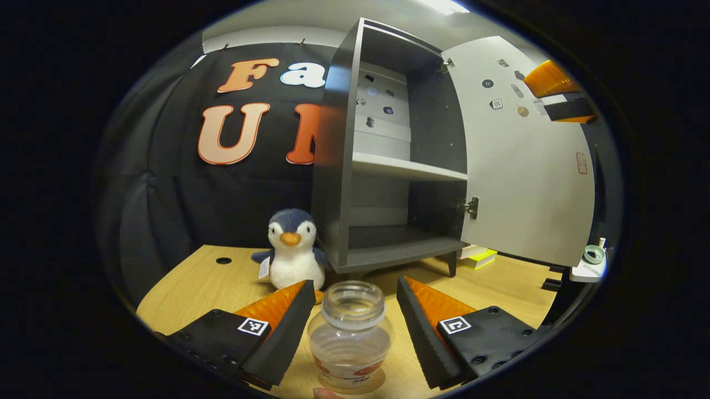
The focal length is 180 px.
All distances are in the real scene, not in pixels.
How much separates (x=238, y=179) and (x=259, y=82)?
53.7 centimetres

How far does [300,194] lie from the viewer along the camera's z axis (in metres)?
0.67

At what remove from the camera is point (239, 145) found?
568mm

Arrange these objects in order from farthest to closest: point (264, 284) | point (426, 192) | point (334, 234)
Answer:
point (426, 192) > point (264, 284) > point (334, 234)

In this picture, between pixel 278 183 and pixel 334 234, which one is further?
pixel 278 183

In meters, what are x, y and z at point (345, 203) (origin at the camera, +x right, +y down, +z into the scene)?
(-0.013, 0.004, 0.273)

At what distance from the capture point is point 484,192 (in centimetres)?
35.6

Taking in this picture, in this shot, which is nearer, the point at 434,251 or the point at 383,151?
the point at 434,251

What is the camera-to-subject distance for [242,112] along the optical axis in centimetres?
55.0

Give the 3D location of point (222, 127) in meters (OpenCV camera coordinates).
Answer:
(-0.549, -0.353, 0.531)

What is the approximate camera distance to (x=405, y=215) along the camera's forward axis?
2.119 feet

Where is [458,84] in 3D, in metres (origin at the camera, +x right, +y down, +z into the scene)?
(0.346, -0.438, 0.384)

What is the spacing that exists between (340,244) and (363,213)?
311 millimetres

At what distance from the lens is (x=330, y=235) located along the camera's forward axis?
330 millimetres

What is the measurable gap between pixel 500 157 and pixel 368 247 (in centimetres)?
41.5

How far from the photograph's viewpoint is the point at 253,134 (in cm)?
58.1

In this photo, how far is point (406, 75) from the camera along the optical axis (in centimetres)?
64.4

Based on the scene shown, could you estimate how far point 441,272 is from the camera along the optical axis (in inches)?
18.50

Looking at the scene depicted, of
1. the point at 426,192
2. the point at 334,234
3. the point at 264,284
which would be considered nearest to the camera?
the point at 334,234

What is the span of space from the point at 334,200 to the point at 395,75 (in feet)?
2.63

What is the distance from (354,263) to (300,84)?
854 mm

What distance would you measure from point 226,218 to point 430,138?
0.86 meters
